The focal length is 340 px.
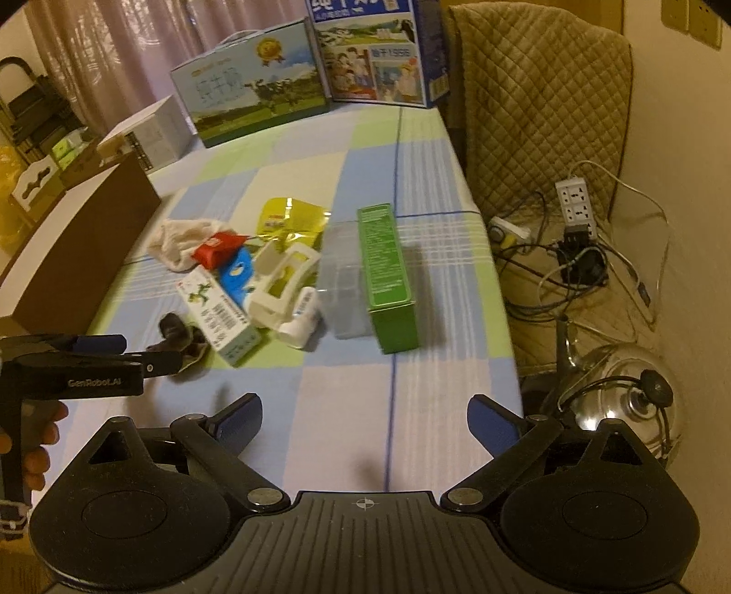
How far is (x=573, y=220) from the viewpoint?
658 mm

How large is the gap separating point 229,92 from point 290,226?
0.416 metres

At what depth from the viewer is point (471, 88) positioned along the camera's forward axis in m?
0.542

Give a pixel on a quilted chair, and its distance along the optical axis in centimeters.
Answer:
(539, 100), 53.7 centimeters

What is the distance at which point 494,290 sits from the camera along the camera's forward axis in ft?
0.925

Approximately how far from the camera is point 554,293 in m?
0.619

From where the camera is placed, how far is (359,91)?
1.827ft

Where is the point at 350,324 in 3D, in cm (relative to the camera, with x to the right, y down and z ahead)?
(-1.2, 0.8, 26.8)

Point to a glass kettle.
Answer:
[626, 392]

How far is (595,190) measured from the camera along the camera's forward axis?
66.3 cm

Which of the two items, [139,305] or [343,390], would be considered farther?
[139,305]

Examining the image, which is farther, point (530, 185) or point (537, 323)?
point (530, 185)

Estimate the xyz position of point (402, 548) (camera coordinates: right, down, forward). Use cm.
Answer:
(0.6, 3.7, 4.4)

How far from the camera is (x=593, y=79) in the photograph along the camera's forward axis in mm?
466

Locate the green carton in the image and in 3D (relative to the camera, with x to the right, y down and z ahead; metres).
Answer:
[389,273], at (0.016, -0.028, 0.238)

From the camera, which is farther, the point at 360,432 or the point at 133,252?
the point at 133,252

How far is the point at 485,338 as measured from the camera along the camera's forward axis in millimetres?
256

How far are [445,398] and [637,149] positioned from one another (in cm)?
76.7

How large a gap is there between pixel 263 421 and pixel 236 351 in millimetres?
67

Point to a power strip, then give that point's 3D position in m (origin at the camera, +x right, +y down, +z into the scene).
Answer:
(575, 201), at (0.476, -0.258, 0.638)

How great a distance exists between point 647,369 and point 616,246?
55.2 centimetres
